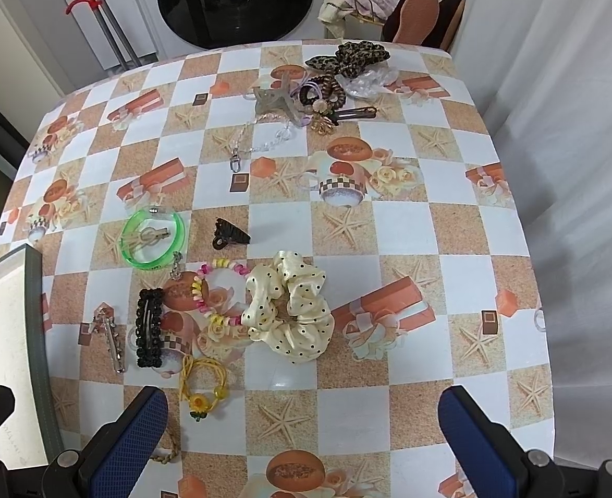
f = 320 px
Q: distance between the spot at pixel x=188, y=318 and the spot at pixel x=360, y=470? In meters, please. It's about 0.222m.
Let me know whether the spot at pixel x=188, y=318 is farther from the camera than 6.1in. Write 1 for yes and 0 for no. 1
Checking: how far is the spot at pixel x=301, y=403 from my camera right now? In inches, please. Depth: 10.4in.
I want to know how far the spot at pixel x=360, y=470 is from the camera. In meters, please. 0.238m.
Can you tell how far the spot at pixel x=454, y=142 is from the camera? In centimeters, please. Close to 38.7cm.
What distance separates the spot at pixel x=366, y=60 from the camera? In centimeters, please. Somewhere near 40.0cm.
